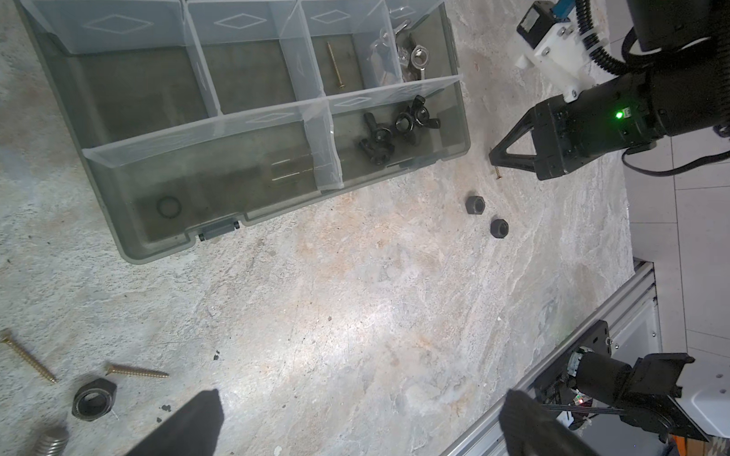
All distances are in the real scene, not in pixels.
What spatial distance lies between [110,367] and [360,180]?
23.8 cm

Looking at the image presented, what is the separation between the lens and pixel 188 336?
23.3 cm

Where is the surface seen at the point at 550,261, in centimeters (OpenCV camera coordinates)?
(28.5, 4.9, 46.2)

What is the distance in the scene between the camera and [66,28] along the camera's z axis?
0.172 metres

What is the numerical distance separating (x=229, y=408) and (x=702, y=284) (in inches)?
32.52

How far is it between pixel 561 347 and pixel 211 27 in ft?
1.925

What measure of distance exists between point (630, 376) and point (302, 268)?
472 millimetres

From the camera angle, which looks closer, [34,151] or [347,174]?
[34,151]

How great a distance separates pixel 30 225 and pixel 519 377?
54.2 centimetres

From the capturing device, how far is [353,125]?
294mm

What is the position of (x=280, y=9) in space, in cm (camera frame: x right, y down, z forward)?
(-6.0, -14.4, 21.4)

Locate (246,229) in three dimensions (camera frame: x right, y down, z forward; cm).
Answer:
(-10.0, 0.2, 25.1)

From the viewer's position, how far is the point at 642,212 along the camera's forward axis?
0.615m

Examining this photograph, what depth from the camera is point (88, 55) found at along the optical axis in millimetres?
199

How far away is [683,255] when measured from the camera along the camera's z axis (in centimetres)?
58.6

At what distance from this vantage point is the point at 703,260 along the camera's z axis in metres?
0.565

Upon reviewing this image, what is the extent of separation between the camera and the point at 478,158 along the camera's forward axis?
1.252ft

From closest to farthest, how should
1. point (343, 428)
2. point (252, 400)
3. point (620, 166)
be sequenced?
point (252, 400), point (343, 428), point (620, 166)

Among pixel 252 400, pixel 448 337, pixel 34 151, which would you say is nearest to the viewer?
pixel 34 151

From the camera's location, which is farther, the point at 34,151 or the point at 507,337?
the point at 507,337

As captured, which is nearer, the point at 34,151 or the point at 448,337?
the point at 34,151

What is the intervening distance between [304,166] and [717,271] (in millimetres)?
766

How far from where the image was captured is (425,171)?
34.2cm
